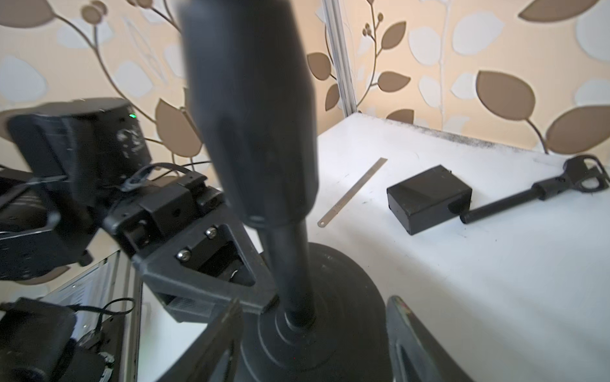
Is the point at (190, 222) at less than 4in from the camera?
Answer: nope
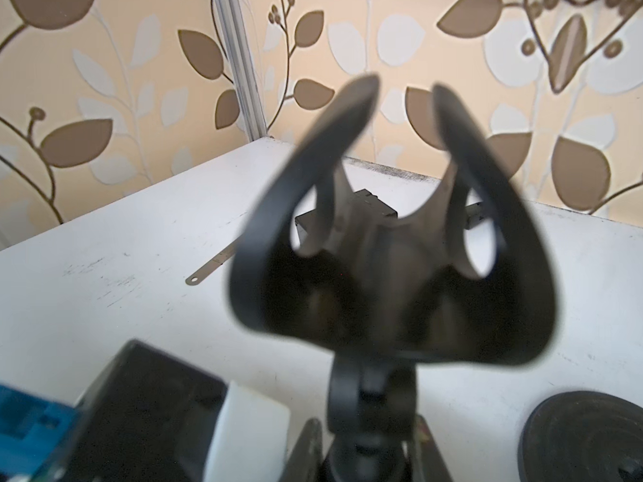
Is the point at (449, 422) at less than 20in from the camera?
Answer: yep
